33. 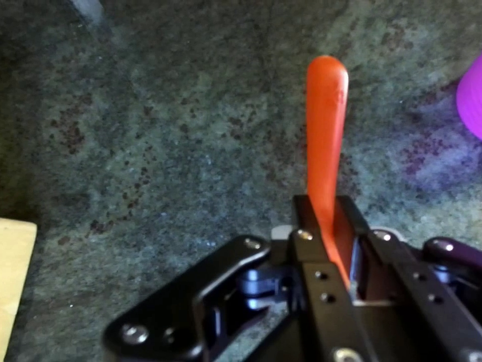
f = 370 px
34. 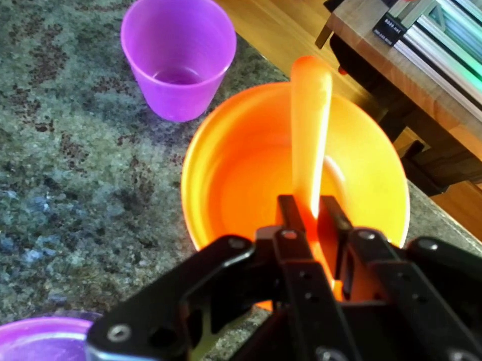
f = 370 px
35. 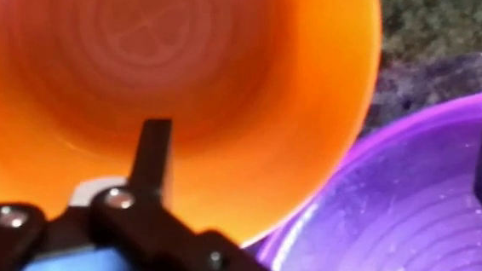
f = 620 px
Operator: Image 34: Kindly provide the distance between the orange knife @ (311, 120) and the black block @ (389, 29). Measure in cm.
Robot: 42.0 cm.
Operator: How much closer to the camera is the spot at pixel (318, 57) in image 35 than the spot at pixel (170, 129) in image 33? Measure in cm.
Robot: 5.5 cm.
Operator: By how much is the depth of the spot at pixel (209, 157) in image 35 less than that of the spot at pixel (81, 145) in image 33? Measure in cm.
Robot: 3.5 cm.
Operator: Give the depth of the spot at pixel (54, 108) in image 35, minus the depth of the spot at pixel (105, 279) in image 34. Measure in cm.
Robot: -8.5 cm.
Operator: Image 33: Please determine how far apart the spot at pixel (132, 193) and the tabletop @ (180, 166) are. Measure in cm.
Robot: 3.2 cm.
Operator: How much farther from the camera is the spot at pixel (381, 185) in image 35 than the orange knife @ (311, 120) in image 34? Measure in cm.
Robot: 5.2 cm.
